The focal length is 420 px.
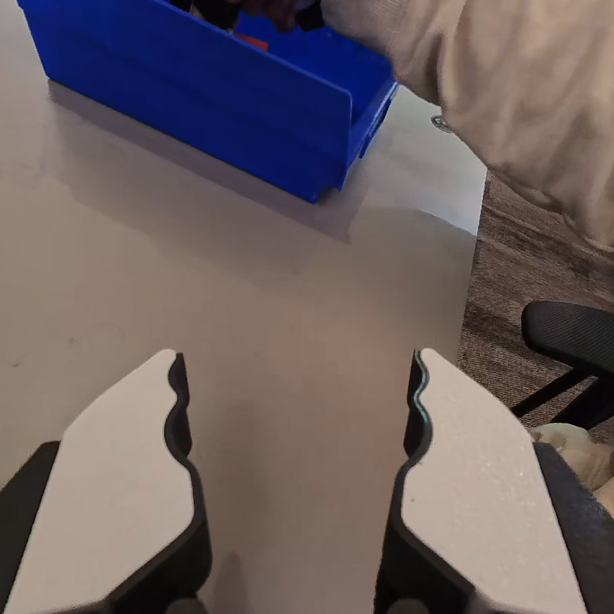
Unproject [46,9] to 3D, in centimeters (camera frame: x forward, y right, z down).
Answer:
(36.8, -19.8, -21.6)

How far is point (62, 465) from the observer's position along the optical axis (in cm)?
7.8

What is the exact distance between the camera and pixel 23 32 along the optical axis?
0.46 meters

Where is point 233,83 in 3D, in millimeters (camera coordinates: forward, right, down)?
(350, -55, -157)

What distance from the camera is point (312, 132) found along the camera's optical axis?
0.35 meters

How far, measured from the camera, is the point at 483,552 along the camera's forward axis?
6.1cm

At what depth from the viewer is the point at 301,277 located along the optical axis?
0.34m

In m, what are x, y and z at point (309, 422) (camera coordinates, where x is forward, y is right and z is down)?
(0.265, 0.002, 0.078)

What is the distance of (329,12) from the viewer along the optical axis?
0.38 meters

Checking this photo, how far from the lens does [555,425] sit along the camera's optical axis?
0.46 metres

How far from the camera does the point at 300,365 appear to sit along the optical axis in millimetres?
291

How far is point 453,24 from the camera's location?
339 millimetres
